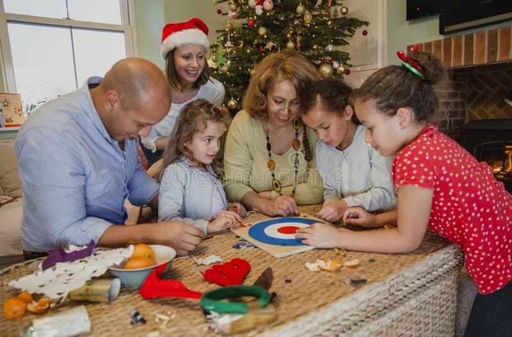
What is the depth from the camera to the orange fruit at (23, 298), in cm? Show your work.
Opposite edges: (19, 293), (32, 302)
Actual span parallel to the image plane: about 3.2 cm
Span in the image = sqrt((32 - 19)^2 + (302 - 293)^2) = 16 px
Focal length: about 350 px
Depth = focal length * actual span / span in the image = 350 * 3.2 / 16 = 70.0 cm
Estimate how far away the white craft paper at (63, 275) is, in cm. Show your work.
Opposite edges: (16, 289), (134, 246)
Actual span parallel to the image plane: about 27.9 cm
Span in the image = sqrt((134 - 16)^2 + (289 - 246)^2) = 126 px
Depth = focal length * actual span / span in the image = 350 * 27.9 / 126 = 77.5 cm
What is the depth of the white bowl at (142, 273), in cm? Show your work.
Opposite edges: (120, 280), (174, 250)
Actual span parallel to the image plane: about 14.0 cm
Span in the image = sqrt((174 - 120)^2 + (280 - 250)^2) = 62 px
Depth = focal length * actual span / span in the image = 350 * 14.0 / 62 = 79.0 cm
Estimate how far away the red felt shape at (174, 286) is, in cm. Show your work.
Opposite edges: (138, 292), (202, 293)
Actual span parallel to the image plane: about 13.4 cm
Span in the image = sqrt((202 - 138)^2 + (293 - 292)^2) = 64 px
Depth = focal length * actual span / span in the image = 350 * 13.4 / 64 = 73.3 cm
